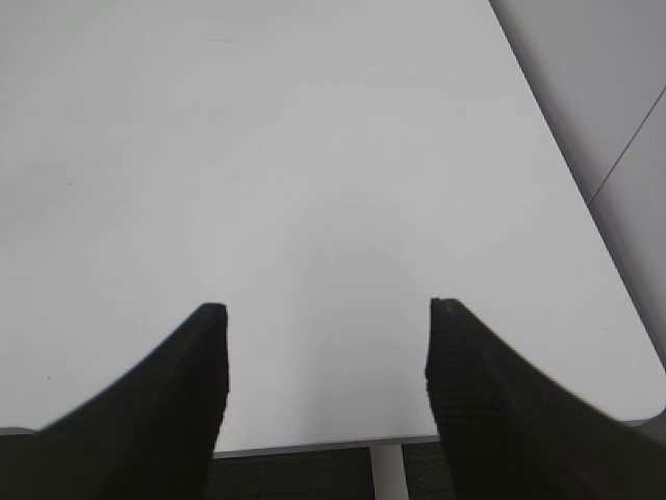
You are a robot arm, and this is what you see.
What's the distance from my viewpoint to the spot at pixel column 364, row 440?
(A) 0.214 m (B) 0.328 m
(B) 0.328 m
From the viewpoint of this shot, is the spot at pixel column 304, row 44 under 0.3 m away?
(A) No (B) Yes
(A) No
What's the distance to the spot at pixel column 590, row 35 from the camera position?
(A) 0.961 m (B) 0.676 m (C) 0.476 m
(C) 0.476 m
